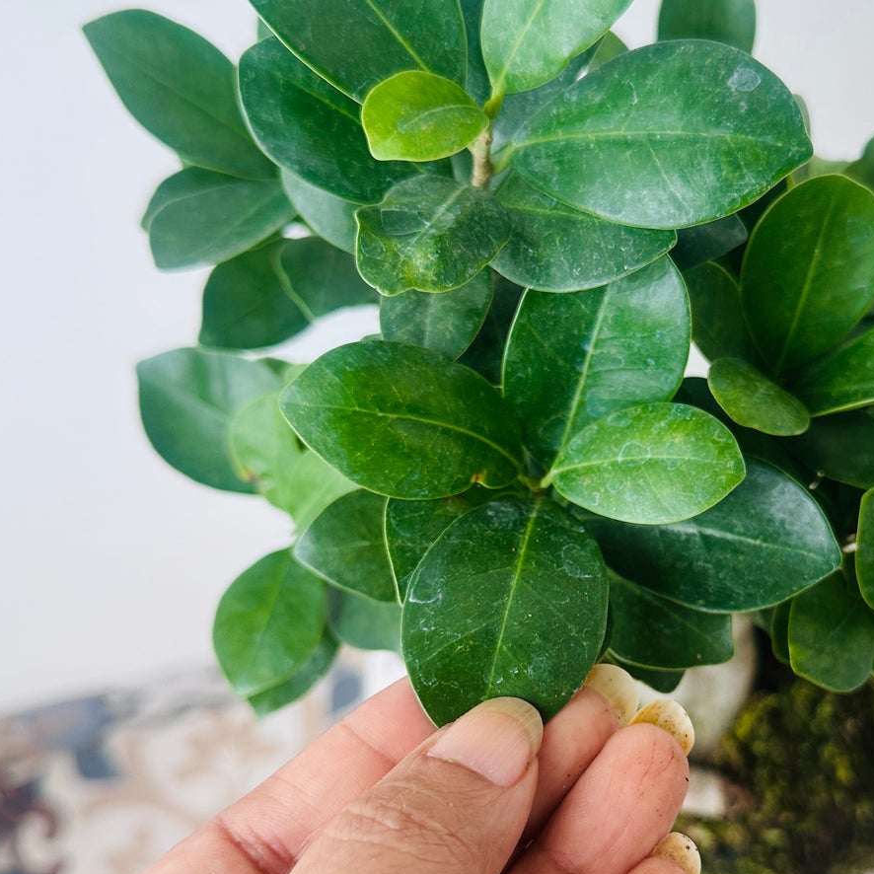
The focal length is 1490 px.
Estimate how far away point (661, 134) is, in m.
0.282
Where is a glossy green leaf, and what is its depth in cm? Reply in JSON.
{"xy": [666, 137], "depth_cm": 28.2}
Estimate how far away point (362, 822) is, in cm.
30.8
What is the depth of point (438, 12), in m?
0.295
